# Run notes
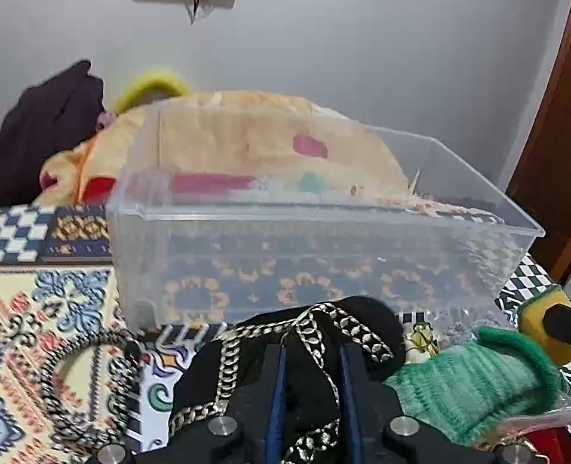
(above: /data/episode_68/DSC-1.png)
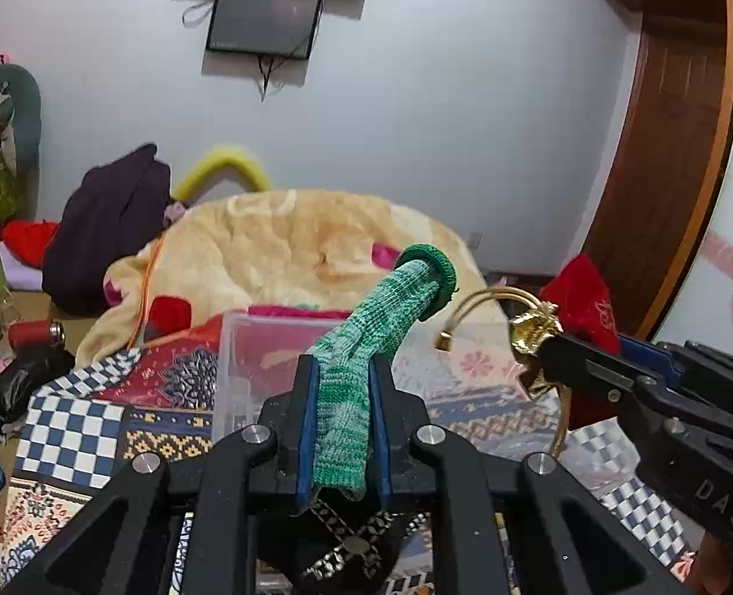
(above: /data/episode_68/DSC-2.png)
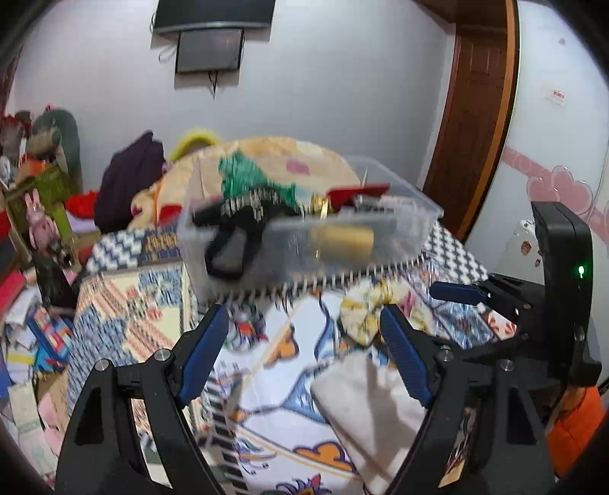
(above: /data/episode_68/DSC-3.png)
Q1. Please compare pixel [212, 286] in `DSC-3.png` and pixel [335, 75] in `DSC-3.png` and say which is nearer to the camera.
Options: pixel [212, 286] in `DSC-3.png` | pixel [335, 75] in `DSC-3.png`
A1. pixel [212, 286] in `DSC-3.png`

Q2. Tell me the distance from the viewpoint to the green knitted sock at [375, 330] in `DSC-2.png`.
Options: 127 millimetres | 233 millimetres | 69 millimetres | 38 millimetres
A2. 127 millimetres

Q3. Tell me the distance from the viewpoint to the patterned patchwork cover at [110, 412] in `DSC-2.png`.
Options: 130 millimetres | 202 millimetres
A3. 202 millimetres

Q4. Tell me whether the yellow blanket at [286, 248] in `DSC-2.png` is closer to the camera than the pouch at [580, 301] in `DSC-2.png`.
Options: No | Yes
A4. No

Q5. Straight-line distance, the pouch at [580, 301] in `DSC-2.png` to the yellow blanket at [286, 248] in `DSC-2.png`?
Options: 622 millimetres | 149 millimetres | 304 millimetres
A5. 622 millimetres

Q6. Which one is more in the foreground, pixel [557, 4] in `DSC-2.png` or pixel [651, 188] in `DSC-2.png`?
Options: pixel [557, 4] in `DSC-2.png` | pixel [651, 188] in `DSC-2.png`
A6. pixel [557, 4] in `DSC-2.png`

